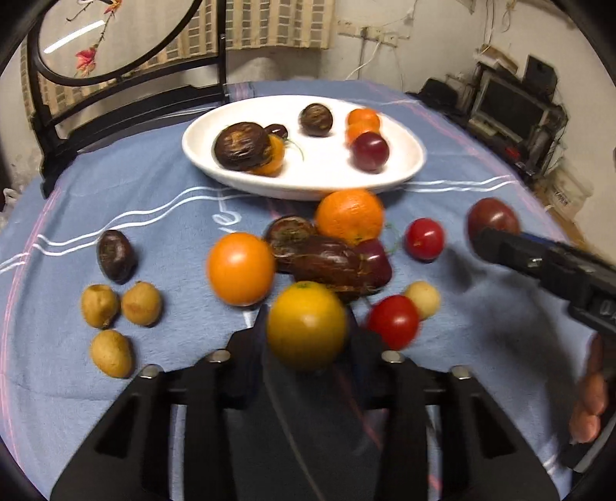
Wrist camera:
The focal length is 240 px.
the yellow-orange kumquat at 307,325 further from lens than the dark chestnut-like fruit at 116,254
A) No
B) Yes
A
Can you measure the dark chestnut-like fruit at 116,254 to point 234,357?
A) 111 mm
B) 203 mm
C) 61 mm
A
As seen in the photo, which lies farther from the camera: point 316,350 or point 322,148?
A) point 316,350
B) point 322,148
B
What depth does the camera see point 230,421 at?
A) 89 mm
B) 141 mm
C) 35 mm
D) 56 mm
A
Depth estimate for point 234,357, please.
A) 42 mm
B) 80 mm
B
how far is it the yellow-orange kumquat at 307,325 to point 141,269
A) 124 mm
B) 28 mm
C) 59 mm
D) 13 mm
A
